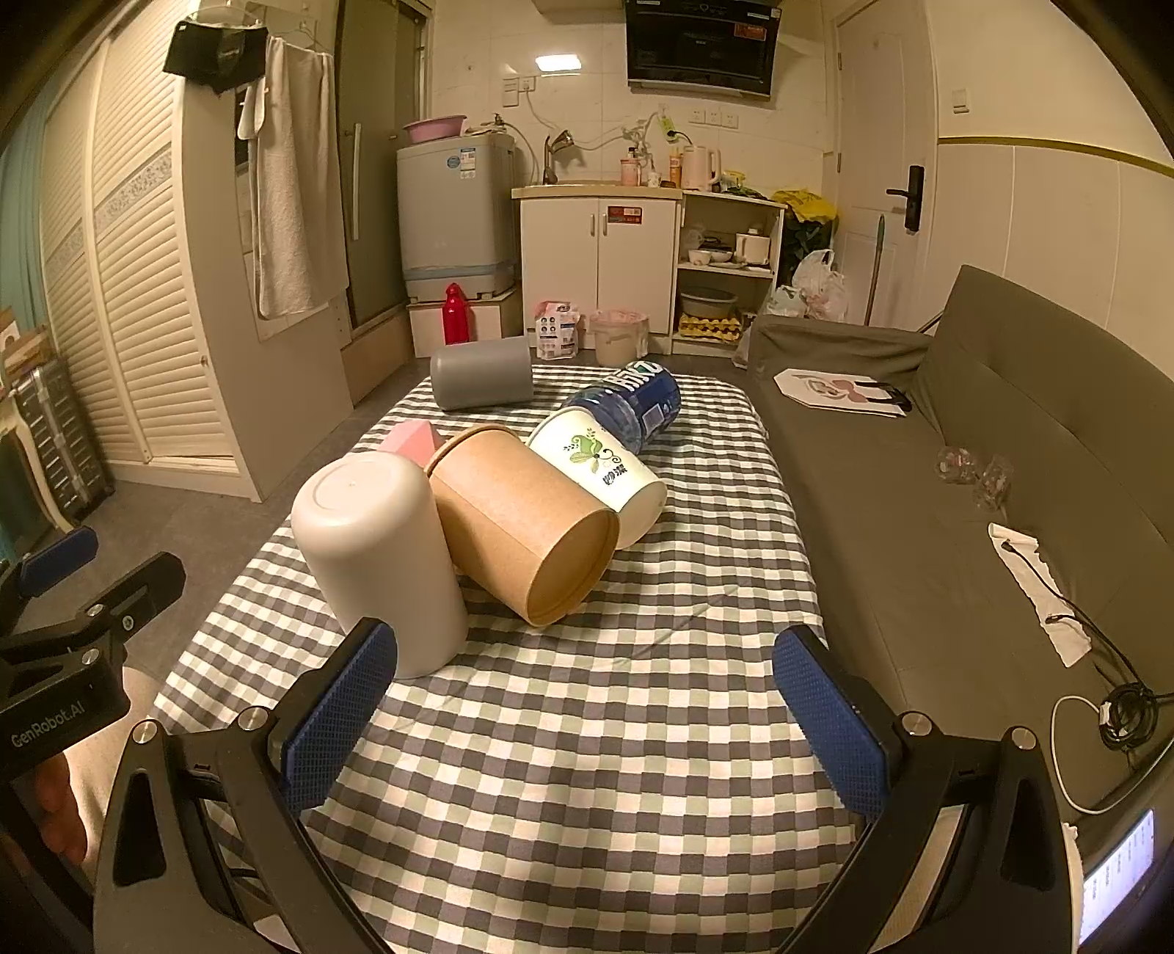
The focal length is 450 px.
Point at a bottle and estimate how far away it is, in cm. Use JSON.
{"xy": [632, 402], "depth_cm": 33.4}
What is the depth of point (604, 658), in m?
0.22
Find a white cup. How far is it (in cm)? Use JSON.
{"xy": [381, 558], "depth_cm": 16.7}
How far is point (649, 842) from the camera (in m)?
0.14
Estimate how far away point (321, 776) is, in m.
0.06
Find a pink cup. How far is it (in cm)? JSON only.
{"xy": [411, 439], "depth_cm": 28.9}
